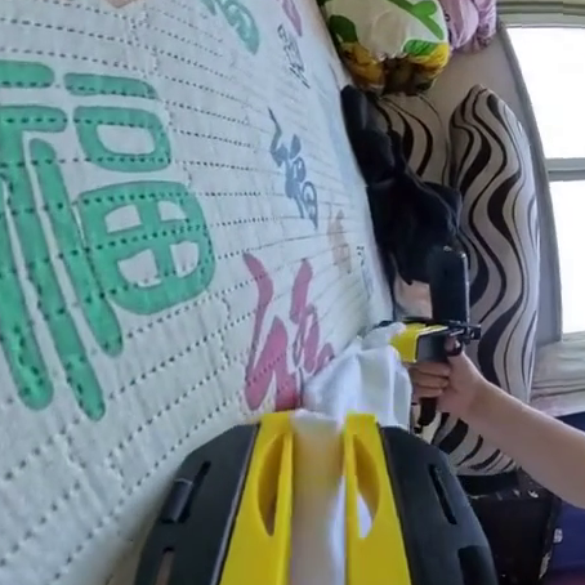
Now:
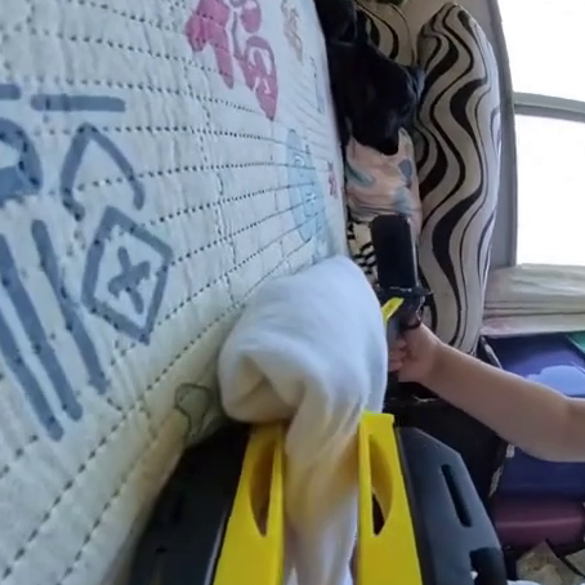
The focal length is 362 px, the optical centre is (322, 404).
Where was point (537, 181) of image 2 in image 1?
[577, 247]
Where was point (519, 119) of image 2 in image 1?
[554, 186]
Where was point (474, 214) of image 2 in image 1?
[517, 321]
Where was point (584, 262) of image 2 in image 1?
out of view
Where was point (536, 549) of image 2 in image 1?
out of view
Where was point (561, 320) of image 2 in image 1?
out of view
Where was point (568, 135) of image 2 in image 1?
out of view
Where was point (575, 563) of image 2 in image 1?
out of view
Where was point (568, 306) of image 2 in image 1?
out of view
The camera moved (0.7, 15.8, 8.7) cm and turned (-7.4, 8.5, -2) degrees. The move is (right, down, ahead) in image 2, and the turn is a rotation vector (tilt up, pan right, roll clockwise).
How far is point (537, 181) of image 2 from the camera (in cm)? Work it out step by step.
In image 1: (577, 247)
Lens distortion: too large to triangulate
Depth by eye: about 126.8 cm
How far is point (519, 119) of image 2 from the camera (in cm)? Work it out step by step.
In image 1: (554, 186)
Lens distortion: too large to triangulate
Depth by eye: about 114.3 cm
